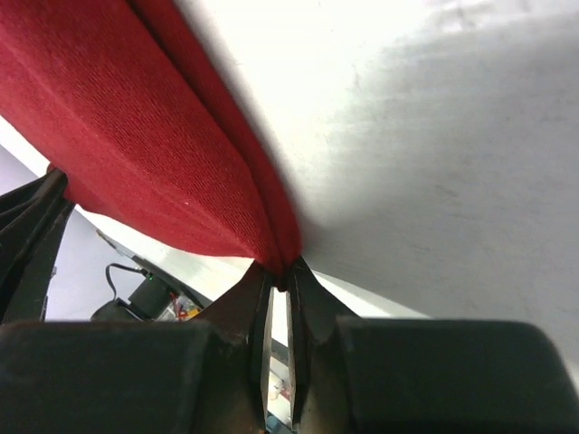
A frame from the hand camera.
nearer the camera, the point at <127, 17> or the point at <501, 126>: the point at <501, 126>
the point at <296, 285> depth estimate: 104 millimetres
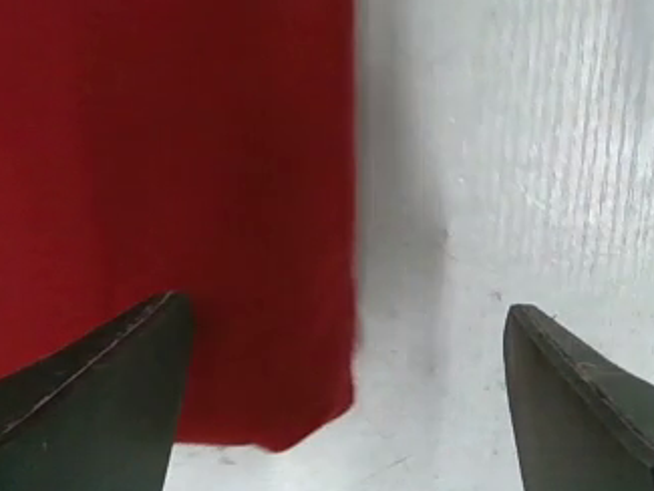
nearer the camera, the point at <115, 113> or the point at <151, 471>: the point at <151, 471>
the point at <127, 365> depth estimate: 118 millimetres
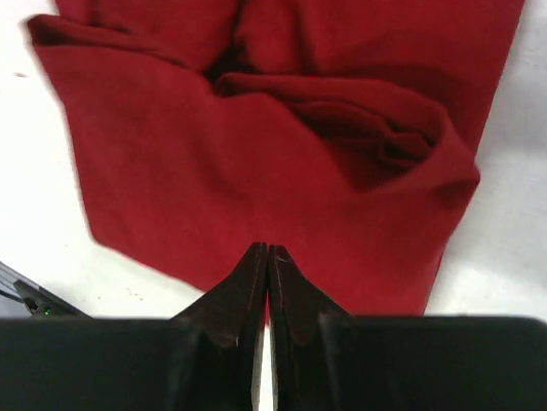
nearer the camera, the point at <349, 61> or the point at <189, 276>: the point at <349, 61>
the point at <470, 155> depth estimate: 153 millimetres
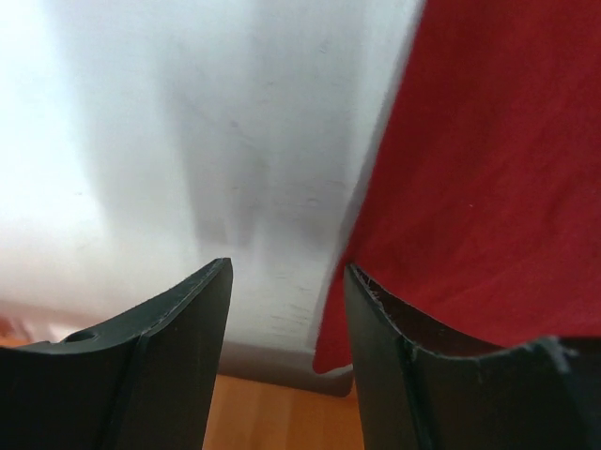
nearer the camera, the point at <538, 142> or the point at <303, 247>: the point at <538, 142>
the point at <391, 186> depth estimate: 136 millimetres
